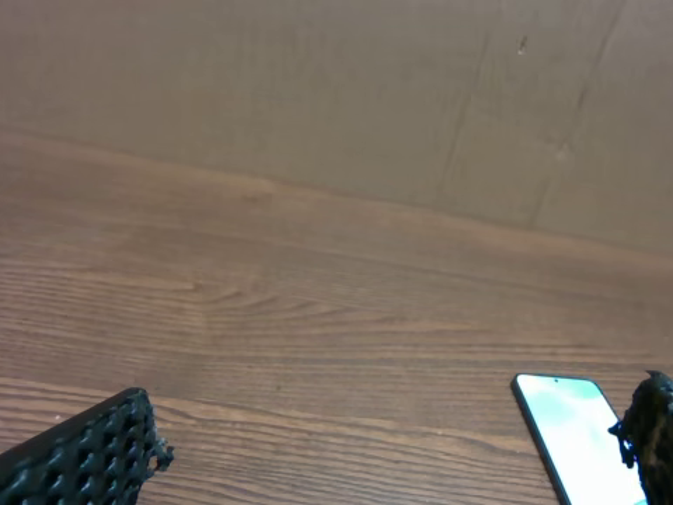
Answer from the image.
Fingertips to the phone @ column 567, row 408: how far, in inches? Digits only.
11.8

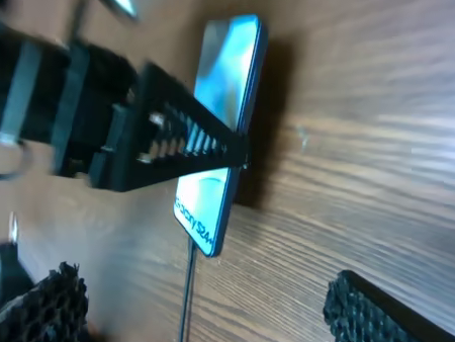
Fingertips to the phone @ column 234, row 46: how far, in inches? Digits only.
6.2

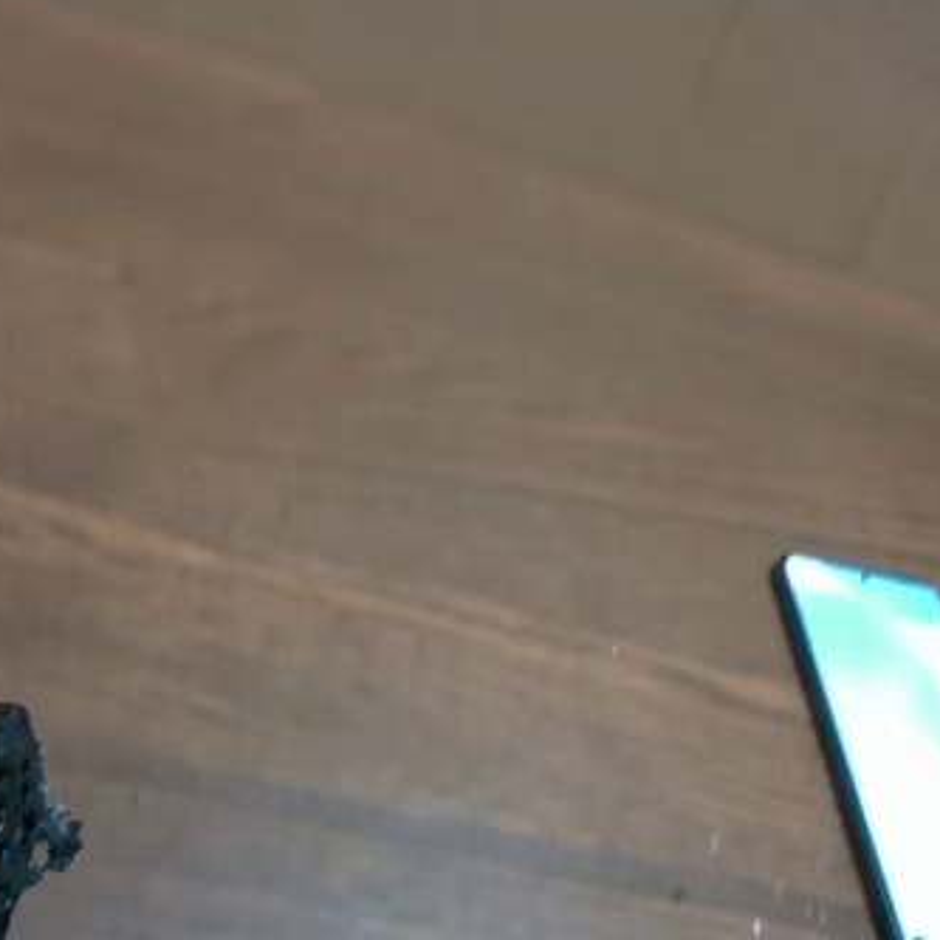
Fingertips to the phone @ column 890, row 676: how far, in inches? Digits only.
10.5

